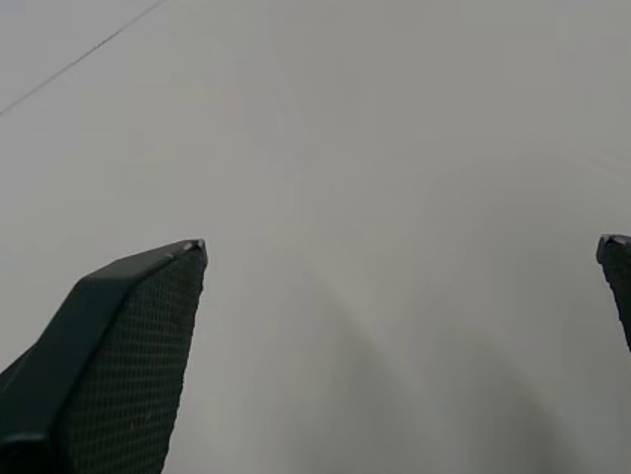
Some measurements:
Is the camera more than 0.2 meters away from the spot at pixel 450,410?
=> no
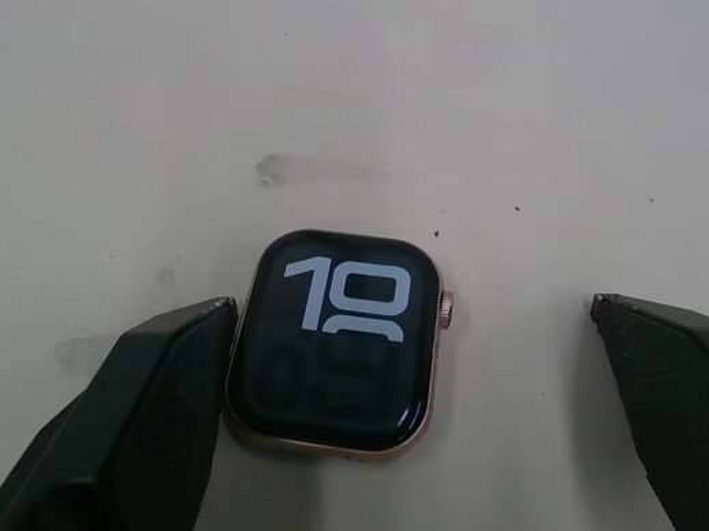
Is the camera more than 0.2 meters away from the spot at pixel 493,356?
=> no
